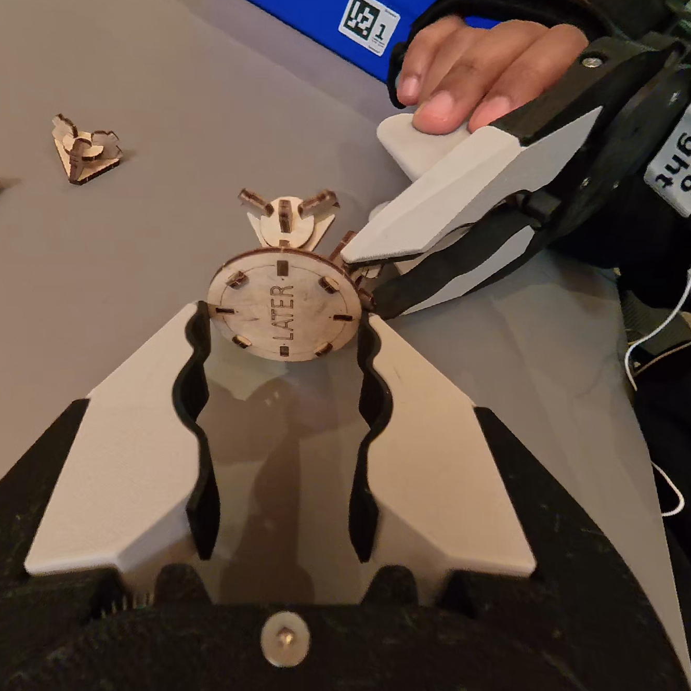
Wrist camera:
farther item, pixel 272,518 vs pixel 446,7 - pixel 446,7
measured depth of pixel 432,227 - 14.3 cm
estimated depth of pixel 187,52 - 27.4 cm
